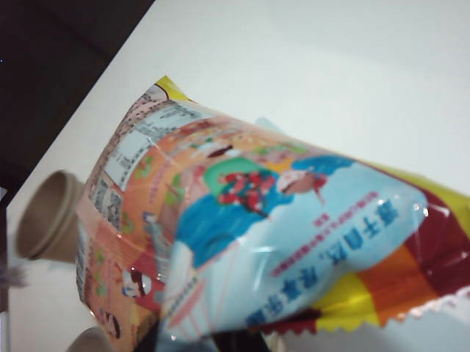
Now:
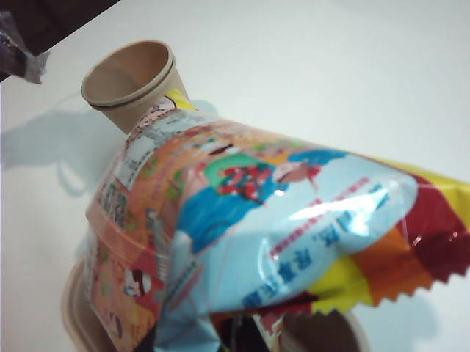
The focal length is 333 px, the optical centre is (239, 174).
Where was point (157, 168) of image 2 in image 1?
moved
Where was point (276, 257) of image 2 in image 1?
moved
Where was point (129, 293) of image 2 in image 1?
moved
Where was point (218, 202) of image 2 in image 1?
moved
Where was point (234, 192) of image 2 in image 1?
moved
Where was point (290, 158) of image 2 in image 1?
moved
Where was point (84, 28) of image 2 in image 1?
[86, 103]
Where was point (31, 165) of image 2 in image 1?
[46, 263]
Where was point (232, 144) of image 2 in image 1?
moved
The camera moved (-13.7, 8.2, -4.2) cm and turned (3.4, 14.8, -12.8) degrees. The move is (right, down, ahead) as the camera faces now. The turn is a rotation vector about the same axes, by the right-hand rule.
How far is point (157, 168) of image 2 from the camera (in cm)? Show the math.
Match in image 1: it moved, so can't triangulate
Depth by eye: about 9.7 cm
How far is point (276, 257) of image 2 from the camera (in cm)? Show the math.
Match in image 1: it moved, so can't triangulate
Depth by eye: about 6.1 cm
